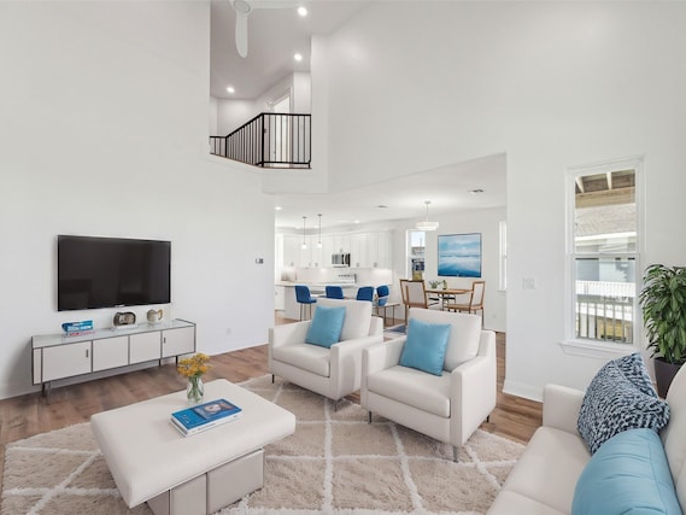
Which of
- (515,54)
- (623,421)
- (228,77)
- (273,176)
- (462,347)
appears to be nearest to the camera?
(623,421)

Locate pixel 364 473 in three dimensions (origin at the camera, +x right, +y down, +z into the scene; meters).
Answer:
(0.14, 1.37, 2.25)

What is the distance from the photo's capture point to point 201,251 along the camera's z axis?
5112mm

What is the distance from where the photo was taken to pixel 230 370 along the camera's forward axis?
446 centimetres

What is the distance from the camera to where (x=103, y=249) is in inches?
166

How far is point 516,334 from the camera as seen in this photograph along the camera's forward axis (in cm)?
354

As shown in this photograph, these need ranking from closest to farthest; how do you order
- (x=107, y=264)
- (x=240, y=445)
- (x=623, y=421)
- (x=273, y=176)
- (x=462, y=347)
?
(x=623, y=421) < (x=240, y=445) < (x=462, y=347) < (x=107, y=264) < (x=273, y=176)

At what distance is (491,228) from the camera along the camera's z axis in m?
7.41

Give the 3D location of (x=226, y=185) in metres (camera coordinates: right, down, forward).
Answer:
(-1.73, -1.08, 5.36)

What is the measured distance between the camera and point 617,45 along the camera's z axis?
292 cm

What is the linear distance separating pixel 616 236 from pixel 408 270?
616 centimetres

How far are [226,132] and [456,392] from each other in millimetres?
8160

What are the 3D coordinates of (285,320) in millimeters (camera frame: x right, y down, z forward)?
(-1365, 1496, 8519)

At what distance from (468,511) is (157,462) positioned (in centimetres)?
162

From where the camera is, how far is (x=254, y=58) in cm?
680

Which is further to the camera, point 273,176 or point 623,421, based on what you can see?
point 273,176

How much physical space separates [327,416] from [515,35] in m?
4.17

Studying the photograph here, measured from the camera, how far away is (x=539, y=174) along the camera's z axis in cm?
337

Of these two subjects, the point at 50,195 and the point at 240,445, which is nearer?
the point at 240,445

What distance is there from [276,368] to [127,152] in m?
3.18

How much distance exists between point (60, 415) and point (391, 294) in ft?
23.1

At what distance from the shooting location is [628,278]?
3.02m

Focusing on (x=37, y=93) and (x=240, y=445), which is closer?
(x=240, y=445)
